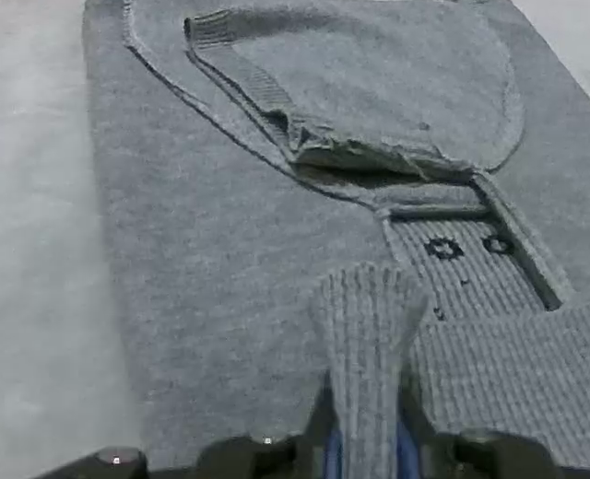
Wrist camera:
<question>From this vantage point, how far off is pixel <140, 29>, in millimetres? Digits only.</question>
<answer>322</answer>
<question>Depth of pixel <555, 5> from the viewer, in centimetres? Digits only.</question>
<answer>49.9</answer>
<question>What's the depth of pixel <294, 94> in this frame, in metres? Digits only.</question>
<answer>0.296</answer>
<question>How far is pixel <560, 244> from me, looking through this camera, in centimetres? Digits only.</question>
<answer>24.2</answer>
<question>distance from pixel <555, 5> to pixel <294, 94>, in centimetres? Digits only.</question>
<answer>31.4</answer>
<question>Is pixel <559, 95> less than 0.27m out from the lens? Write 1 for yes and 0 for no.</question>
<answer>0</answer>
